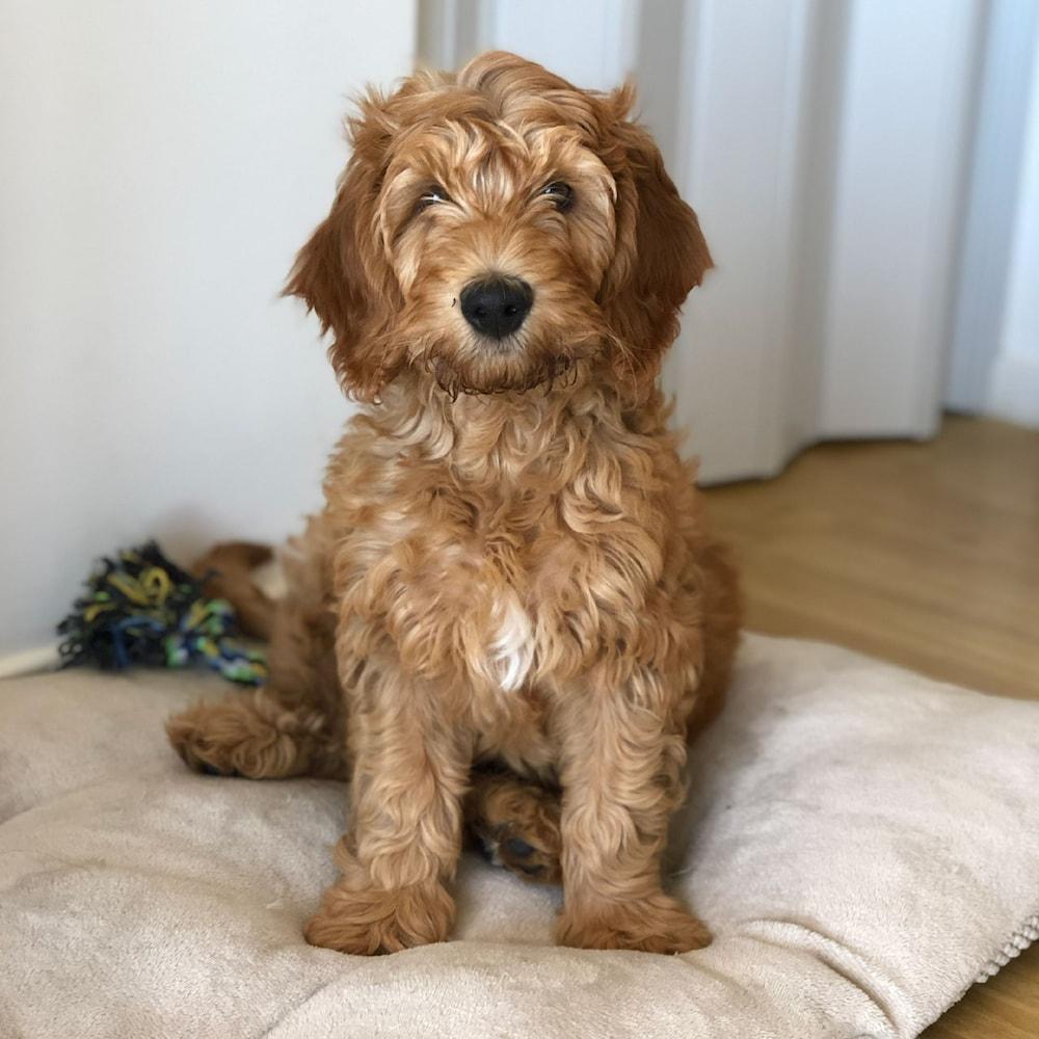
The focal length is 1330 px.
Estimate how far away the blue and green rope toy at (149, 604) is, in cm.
89.1
